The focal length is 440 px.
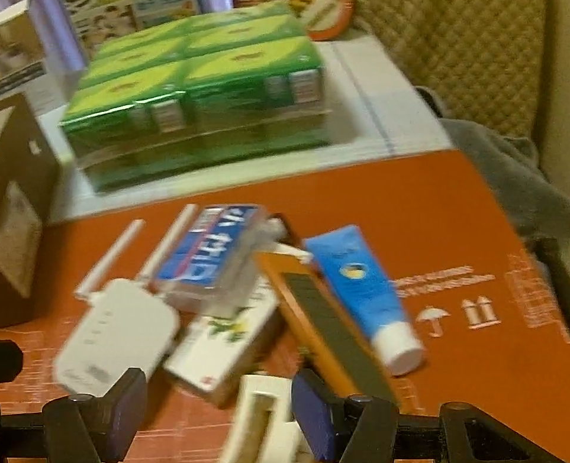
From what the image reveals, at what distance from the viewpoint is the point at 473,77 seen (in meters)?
0.78

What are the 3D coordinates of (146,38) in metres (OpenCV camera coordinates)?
(-0.172, -0.258, 0.522)

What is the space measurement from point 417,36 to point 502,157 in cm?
25.6

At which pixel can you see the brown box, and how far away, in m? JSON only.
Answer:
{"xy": [6, 213], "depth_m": 0.347}

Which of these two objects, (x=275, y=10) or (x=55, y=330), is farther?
(x=275, y=10)

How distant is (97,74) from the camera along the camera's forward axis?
1.524ft

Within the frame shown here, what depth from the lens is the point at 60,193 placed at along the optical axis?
473 millimetres

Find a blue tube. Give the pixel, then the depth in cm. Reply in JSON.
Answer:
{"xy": [362, 290], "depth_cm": 31.1}

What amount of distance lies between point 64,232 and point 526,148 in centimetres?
89.0

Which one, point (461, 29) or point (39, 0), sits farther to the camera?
point (39, 0)

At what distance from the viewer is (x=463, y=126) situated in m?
0.68

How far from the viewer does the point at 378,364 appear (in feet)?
0.83

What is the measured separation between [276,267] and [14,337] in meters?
0.24

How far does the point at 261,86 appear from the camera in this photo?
398 millimetres

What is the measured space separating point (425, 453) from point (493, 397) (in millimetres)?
207

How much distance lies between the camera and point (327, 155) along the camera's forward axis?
447mm

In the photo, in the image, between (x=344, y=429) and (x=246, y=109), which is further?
(x=246, y=109)

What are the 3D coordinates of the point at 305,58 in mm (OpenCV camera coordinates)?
(24, -167, 405)

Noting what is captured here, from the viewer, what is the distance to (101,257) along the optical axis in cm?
39.0
